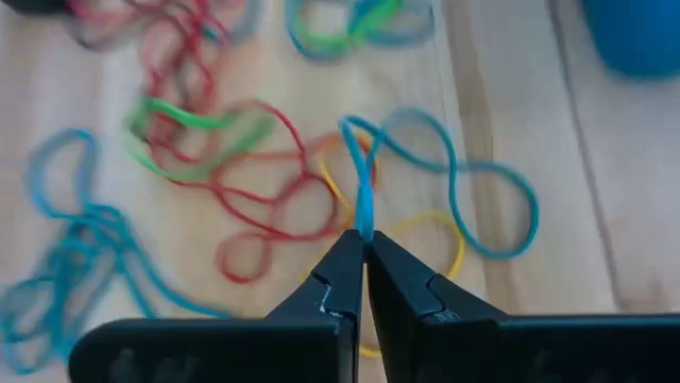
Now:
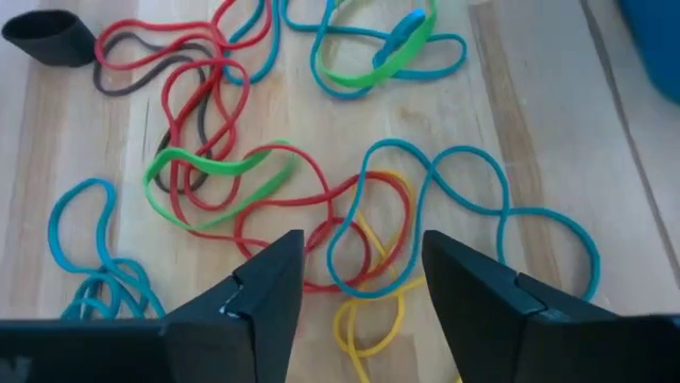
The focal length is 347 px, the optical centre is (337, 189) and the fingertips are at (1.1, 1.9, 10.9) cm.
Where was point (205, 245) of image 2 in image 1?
[183, 191]
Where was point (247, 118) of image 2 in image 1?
[225, 75]
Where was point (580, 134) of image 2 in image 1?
[531, 99]
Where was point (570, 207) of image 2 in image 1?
[515, 162]
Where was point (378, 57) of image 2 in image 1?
[353, 20]
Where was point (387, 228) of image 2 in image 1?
[352, 183]
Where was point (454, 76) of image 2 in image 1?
[421, 41]
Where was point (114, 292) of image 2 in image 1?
[95, 235]
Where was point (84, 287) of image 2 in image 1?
[65, 231]
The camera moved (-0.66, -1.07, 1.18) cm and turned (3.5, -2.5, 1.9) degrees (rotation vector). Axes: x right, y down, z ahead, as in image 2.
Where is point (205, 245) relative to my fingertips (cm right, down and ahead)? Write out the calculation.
Match in image 1: (183, 191)
Lens distortion: small
With the camera's turn undone = (183, 191) rotated by (-3.5, 2.5, -1.9) degrees = (201, 217)
Shift in y = 217 - 245 = -28 px
Pixels from centre = 217 - 189 = 28 px
Depth = (focal length × move down - pixels from centre × move ahead) / shift = (347 × (-1.07) - 28 × 1.18) / (-28) = (-371.29 - 33.04) / (-28) = -404.33 / (-28) = 14.4 cm
Right of the camera = (x - centre x) × depth / focal length = (205 - 337) × 14.4 / 347 = -5.5 cm
Down from the camera = (y - centre y) × depth / focal length = (245 - 189) × 14.4 / 347 = 2.3 cm
Offset = (right, down, depth) - fingertips = (-5.5, 2.3, 14.4) - (1.1, 1.9, 10.9) = (-6.6, 0.4, 3.5) cm
Is that point where the fingertips would close? no
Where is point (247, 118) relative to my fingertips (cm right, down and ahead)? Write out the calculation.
Match in image 1: (225, 75)
Lens distortion: small, but the shift is too small to rely on once the turn is undone
Depth by eye ≈ 16.6 cm
Right of the camera = (x - centre x) × depth / focal length = (247 - 337) × 16.6 / 347 = -4.3 cm
Down from the camera = (y - centre y) × depth / focal length = (118 - 189) × 16.6 / 347 = -3.4 cm
Offset = (right, down, depth) - fingertips = (-4.3, -3.4, 16.6) - (1.1, 1.9, 10.9) = (-5.4, -5.3, 5.7) cm
Is that point where the fingertips would close? no
